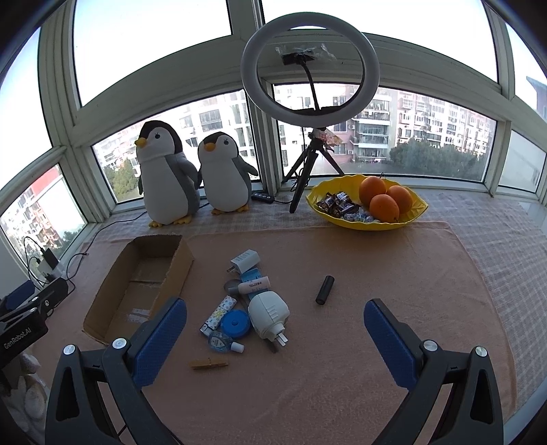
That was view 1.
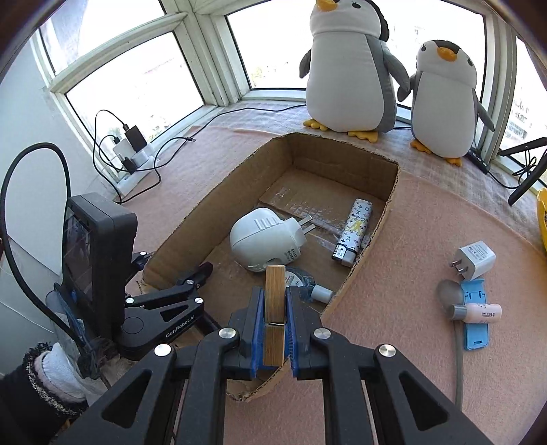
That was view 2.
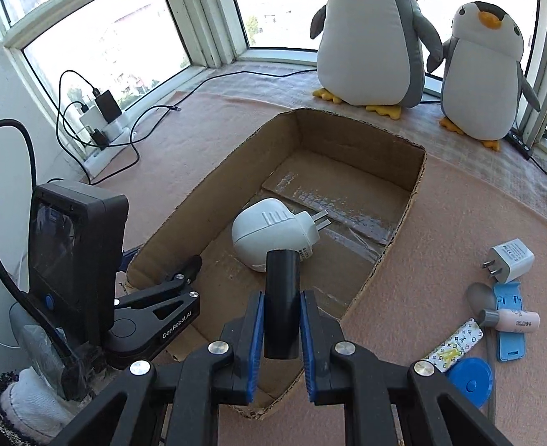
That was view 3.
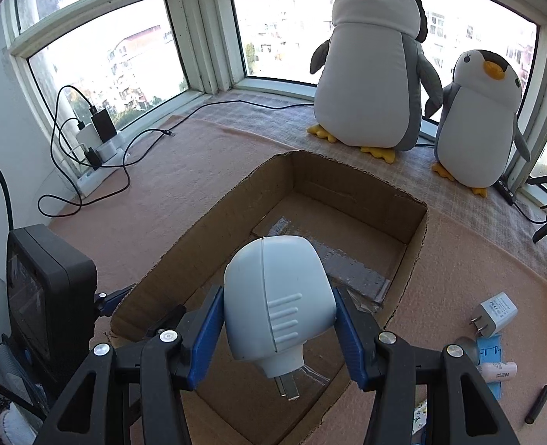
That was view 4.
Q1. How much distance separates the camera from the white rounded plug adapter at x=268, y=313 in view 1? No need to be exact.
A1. Approximately 0.27 meters

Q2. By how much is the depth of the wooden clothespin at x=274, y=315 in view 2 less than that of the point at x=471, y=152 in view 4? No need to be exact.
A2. 0.12 meters

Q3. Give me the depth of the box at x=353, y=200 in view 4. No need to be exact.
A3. Approximately 0.25 meters

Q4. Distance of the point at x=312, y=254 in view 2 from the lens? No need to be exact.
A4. Approximately 0.22 meters

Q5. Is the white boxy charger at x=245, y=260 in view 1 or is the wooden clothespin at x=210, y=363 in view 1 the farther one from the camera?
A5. The white boxy charger

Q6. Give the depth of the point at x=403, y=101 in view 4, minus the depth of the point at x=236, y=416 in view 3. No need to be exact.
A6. 0.09 meters

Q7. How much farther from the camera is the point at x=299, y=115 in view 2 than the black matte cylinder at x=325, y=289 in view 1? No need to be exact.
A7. 0.09 meters

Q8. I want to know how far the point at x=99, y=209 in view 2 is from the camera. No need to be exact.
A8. Approximately 0.09 meters

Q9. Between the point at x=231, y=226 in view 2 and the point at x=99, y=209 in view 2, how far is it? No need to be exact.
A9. Approximately 0.18 meters

